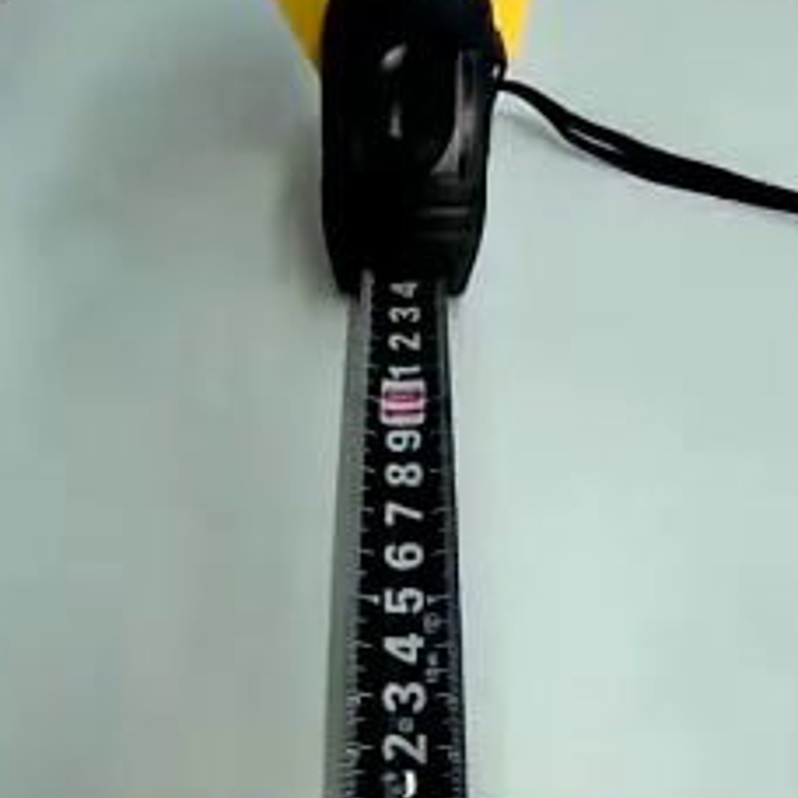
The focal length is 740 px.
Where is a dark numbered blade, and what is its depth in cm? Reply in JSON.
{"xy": [407, 645], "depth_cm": 14.2}
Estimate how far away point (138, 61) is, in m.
0.30
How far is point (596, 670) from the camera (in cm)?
15.3
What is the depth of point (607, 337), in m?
0.20
